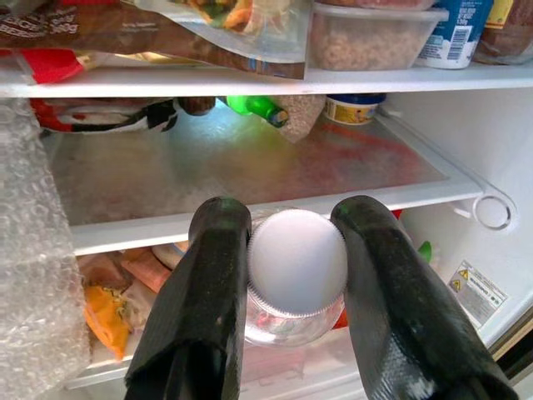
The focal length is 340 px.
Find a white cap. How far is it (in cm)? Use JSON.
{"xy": [296, 249], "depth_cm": 8.7}
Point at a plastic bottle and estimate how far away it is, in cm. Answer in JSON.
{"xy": [260, 106], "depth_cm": 53.5}
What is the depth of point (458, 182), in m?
0.450
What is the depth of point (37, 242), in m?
0.232
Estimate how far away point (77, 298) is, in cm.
27.7
